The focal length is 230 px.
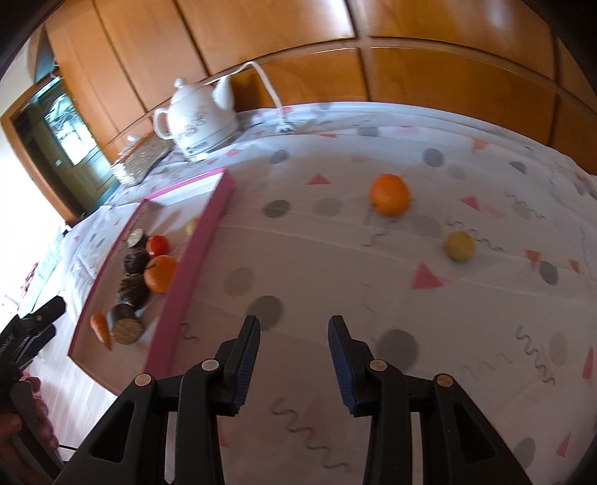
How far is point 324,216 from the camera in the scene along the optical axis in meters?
0.221

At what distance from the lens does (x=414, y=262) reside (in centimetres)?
16.8

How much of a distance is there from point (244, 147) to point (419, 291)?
32.1 cm

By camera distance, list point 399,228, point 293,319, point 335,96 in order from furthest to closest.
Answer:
point 335,96, point 399,228, point 293,319

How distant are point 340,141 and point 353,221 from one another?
14.2 cm

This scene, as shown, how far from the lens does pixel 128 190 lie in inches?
20.62

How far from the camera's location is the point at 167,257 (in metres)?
0.200

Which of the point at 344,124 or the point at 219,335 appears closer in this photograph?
the point at 219,335

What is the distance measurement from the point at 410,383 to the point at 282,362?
9.8cm

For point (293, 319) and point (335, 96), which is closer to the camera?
point (293, 319)

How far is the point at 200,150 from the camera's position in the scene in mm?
417

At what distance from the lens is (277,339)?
159 mm

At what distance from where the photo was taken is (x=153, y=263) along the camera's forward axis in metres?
0.191

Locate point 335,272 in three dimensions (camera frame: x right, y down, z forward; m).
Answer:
(0.033, 0.010, 0.181)

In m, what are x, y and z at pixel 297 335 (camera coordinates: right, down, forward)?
(0.003, 0.053, 0.157)

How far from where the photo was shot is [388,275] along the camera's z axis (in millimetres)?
168

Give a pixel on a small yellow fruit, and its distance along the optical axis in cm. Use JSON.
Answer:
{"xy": [459, 245], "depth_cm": 14.7}

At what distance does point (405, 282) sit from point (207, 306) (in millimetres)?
166
